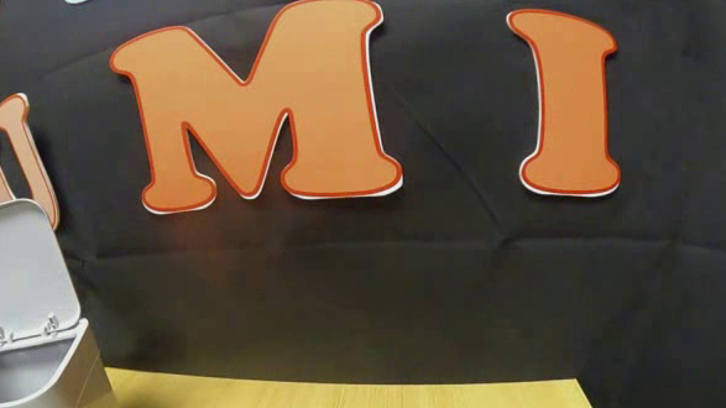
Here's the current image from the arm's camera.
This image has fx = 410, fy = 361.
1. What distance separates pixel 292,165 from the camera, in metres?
0.536
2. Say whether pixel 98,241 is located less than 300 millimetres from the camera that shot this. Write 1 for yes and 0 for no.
0
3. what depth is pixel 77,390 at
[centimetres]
30.0
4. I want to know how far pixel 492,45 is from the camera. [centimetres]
48.1
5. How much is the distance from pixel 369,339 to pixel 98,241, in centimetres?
50.1
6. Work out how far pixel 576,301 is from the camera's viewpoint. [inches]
23.2
